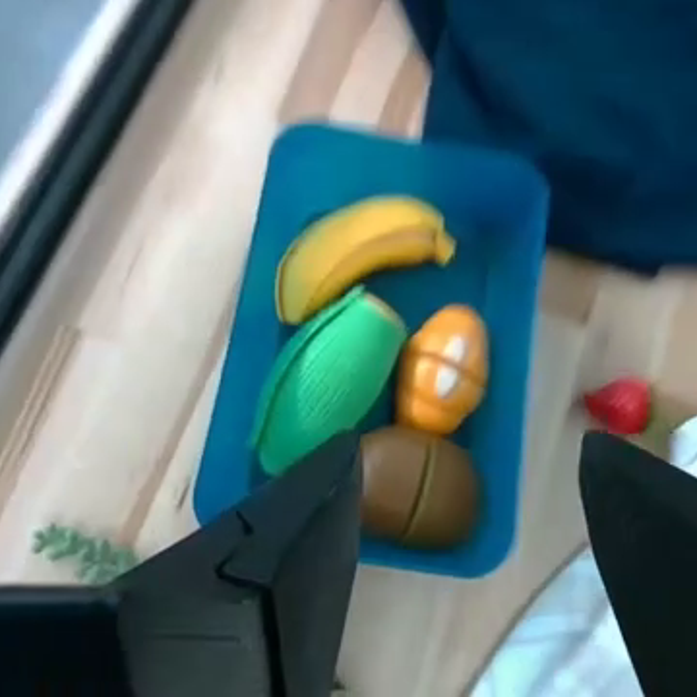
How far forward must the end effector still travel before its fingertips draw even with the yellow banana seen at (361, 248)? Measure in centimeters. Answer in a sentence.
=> Measured along the approach axis, the fingertips are short of the yellow banana seen at (361, 248) by 21.2cm.
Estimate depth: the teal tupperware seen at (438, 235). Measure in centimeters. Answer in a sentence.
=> The camera sees the teal tupperware seen at (438, 235) at a depth of 33.0cm.
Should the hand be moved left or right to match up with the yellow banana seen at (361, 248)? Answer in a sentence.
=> Horizontally, the yellow banana seen at (361, 248) is offset from the gripper to the left.
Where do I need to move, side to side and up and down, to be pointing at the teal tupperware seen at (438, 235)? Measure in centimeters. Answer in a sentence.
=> To center the teal tupperware seen at (438, 235) on the tool axis, the gripper moves 0.4cm left and 0.1cm up.
